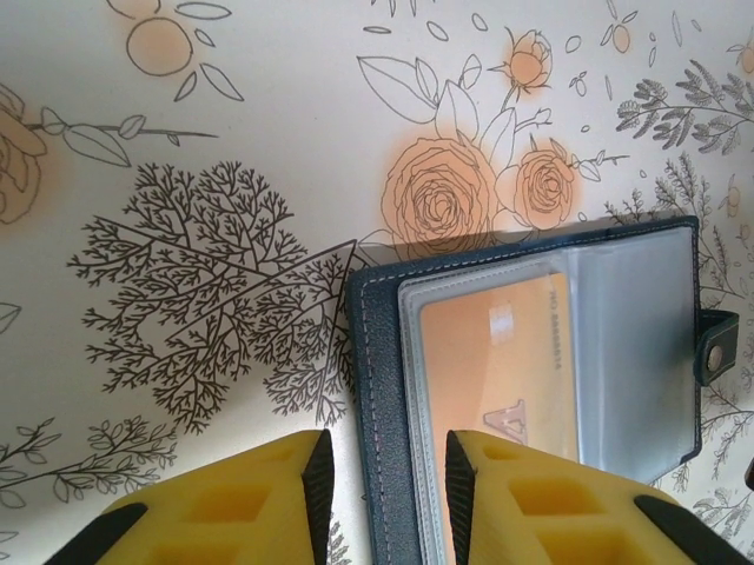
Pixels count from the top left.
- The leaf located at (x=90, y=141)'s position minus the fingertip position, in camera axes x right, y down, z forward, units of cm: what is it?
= -5.9, -6.2, -0.4
